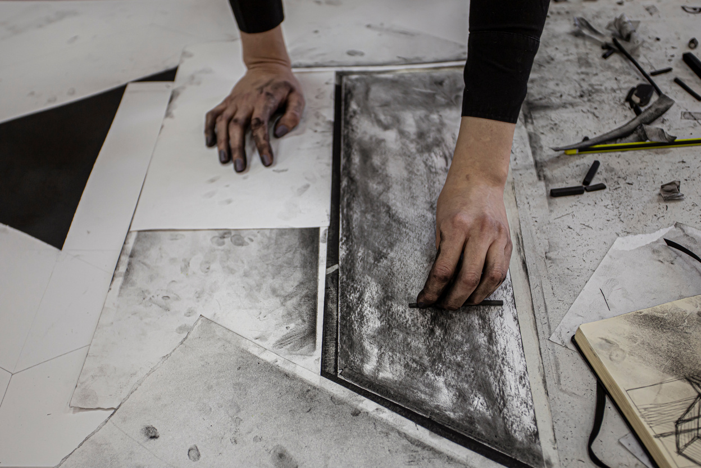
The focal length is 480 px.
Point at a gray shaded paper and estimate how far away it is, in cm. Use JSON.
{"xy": [209, 289], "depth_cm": 49.9}
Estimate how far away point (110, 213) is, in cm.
56.7
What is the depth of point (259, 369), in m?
0.45
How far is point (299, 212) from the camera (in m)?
0.55
